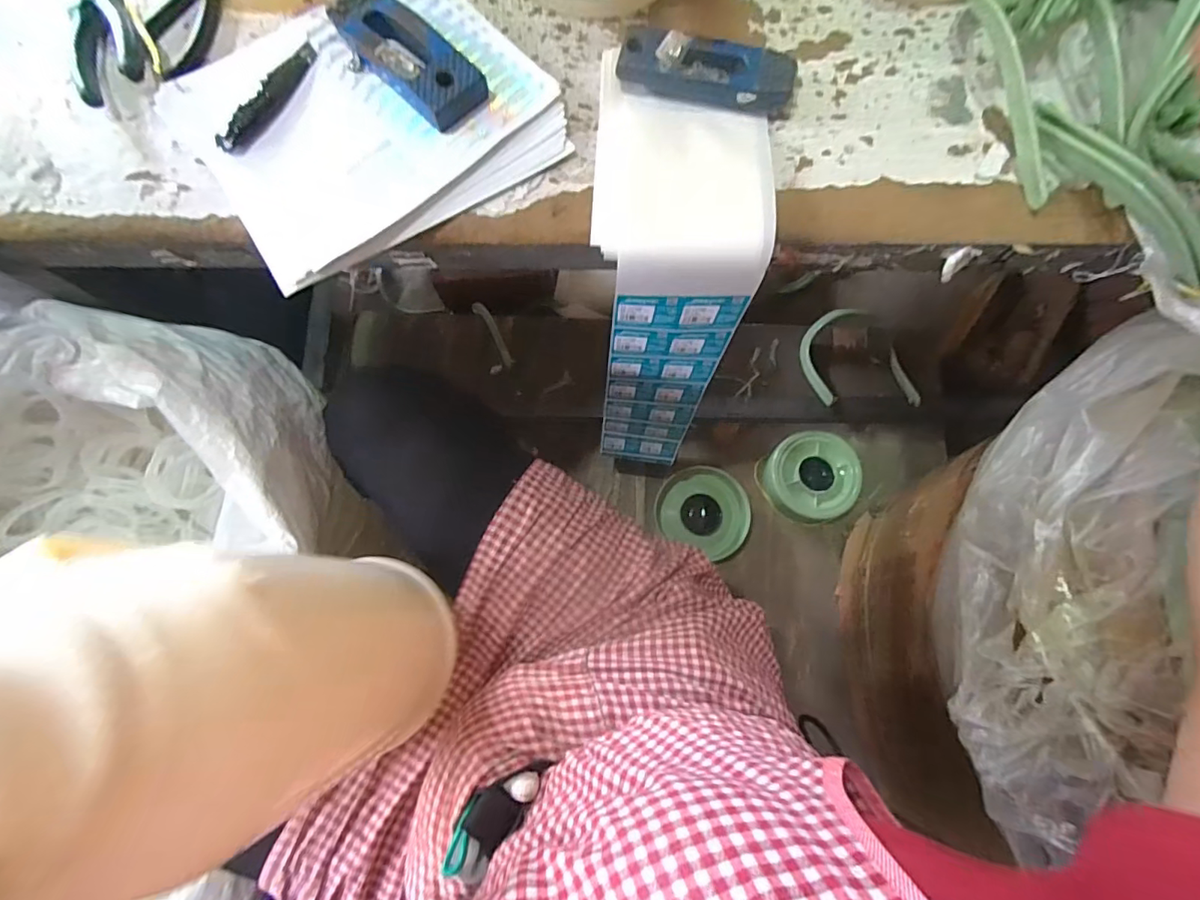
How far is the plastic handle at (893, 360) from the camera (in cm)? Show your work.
Edge pixels: (802, 337), (920, 405)
True size ≈ 24.1 cm
Size in the image = √((920 − 802)² + (405 − 337)²) = 136 px
Focal length ≈ 530 px
Distance from the camera = focal length × true size / size in the image = 530 × 24.1 / 136 = 93.9 cm
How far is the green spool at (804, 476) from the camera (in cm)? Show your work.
Edge pixels: (757, 476), (863, 476)
True size ≈ 18.3 cm
Size in the image = 863 − 757 = 106 px
Distance from the camera = focal length × true size / size in the image = 530 × 18.3 / 106 = 91.5 cm
